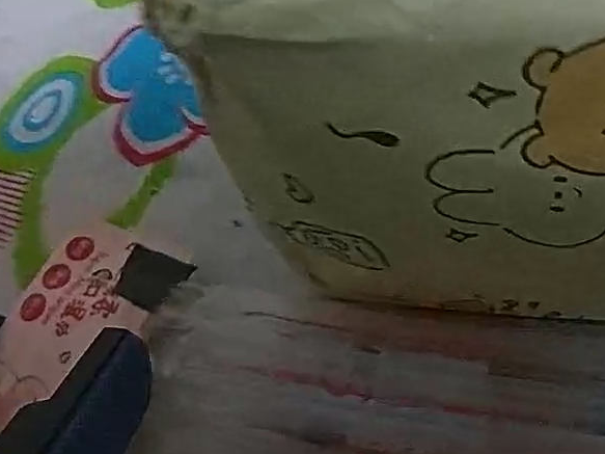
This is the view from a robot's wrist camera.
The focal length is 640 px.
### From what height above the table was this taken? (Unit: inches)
5.3

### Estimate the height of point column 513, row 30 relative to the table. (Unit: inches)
3.6

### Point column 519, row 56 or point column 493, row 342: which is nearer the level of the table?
point column 493, row 342

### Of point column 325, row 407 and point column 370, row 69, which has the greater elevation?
point column 370, row 69

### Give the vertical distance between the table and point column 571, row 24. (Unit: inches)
3.6

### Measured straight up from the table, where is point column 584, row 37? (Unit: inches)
3.6

